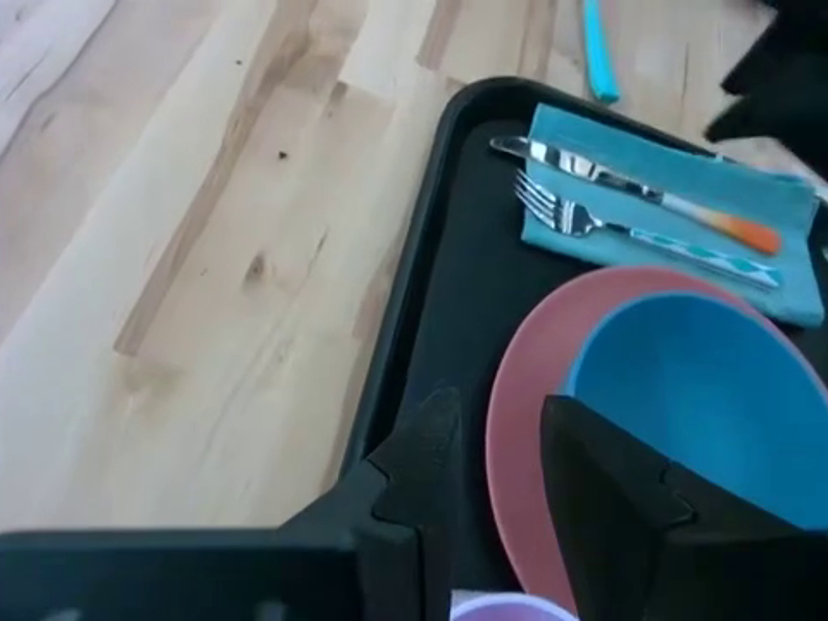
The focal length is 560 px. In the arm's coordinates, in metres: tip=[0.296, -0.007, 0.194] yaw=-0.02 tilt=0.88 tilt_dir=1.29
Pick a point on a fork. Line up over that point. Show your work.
Fork: pixel (559, 206)
Spot straight below the gripper: (358, 537)
Offset right in the image ~ 0.118 m
Offset up in the image ~ 0.213 m
Image right, in the arm's axes = (cos(yaw), sin(yaw)) = (cos(-0.02), sin(-0.02)) = (1.000, -0.020)
Image up, in the arm's axes = (-sin(yaw), cos(yaw)) = (0.020, 1.000)
Move = offset right * image right + offset up * image up = 0.118 * (1.000, -0.020) + 0.213 * (0.020, 1.000) = (0.122, 0.211) m
Target = tip + move = (0.296, -0.007) + (0.122, 0.211) = (0.418, 0.204) m
Length of the move = sqrt(0.122**2 + 0.211**2) = 0.244 m
Already lined up (within 0.02 m)? 0.244 >= 0.02, so no
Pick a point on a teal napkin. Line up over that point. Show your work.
Teal napkin: pixel (680, 214)
Spot straight below the gripper: (358, 537)
Offset right in the image ~ 0.217 m
Offset up in the image ~ 0.227 m
Image right, in the arm's axes = (cos(yaw), sin(yaw)) = (cos(-0.02), sin(-0.02)) = (1.000, -0.020)
Image up, in the arm's axes = (-sin(yaw), cos(yaw)) = (0.020, 1.000)
Move = offset right * image right + offset up * image up = 0.217 * (1.000, -0.020) + 0.227 * (0.020, 1.000) = (0.222, 0.223) m
Target = tip + move = (0.296, -0.007) + (0.222, 0.223) = (0.518, 0.216) m
Length of the move = sqrt(0.222**2 + 0.223**2) = 0.315 m
Already lined up (within 0.02 m)? 0.315 >= 0.02, so no
